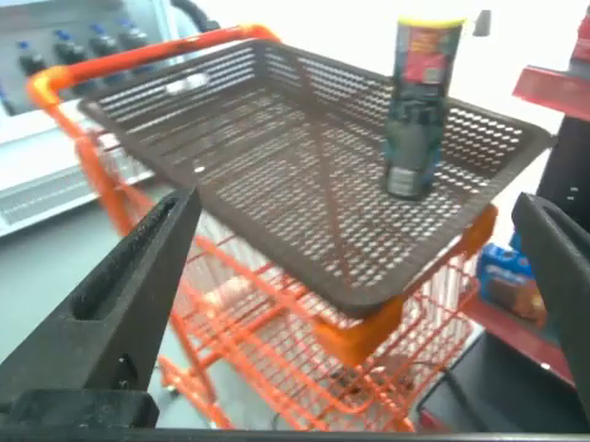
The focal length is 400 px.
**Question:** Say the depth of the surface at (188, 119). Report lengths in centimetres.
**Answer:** about 67.5 cm

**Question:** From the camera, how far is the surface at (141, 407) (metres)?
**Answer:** about 0.070 m

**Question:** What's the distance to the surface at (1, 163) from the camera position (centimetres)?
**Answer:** about 150.0 cm

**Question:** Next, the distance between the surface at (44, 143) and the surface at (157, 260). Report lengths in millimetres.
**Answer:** about 1753 mm

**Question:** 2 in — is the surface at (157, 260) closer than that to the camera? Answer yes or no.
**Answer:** no

